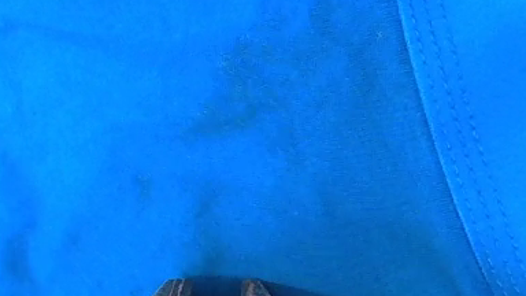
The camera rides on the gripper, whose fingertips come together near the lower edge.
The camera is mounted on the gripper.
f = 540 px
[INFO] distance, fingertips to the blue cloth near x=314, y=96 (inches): 2.3
